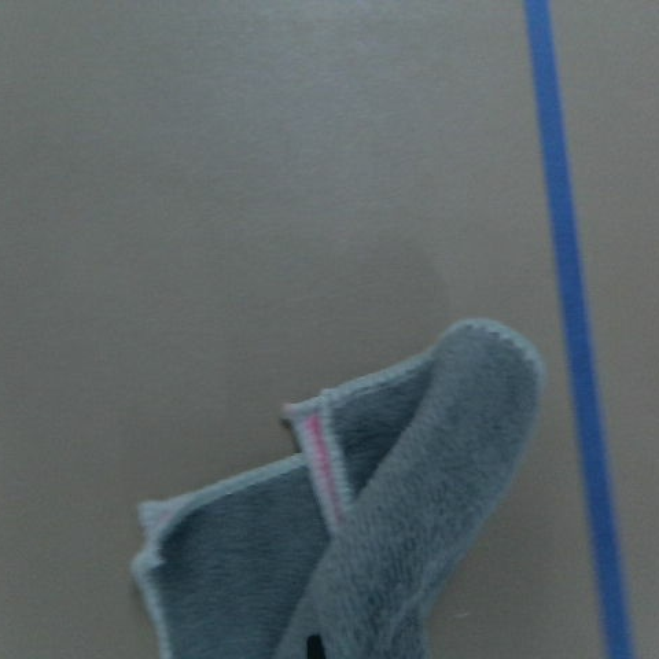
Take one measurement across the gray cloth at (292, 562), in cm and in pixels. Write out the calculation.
Real size ≈ 13.3 cm
Edge pixels: (158, 628), (521, 451)
Apparent size = √((521 − 158)² + (628 − 451)²) = 404 px
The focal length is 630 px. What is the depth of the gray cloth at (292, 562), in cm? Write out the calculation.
Distance from the camera = focal length × real size ÷ apparent size = 630 × 13.3 ÷ 404 = 20.7 cm
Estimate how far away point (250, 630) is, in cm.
21.0
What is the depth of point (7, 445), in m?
0.209
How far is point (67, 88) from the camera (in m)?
0.225
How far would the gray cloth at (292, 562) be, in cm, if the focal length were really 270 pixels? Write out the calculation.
Distance from the camera = focal length × real size ÷ apparent size = 270 × 13.3 ÷ 404 = 8.9 cm
